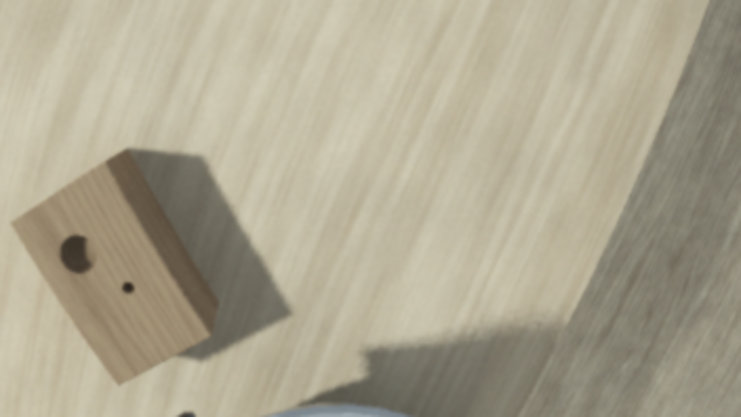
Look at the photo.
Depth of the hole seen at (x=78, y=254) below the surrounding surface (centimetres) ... 0.7
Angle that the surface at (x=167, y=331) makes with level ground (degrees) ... 0
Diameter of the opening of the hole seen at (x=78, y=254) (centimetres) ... 1.3
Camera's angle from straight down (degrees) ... 16
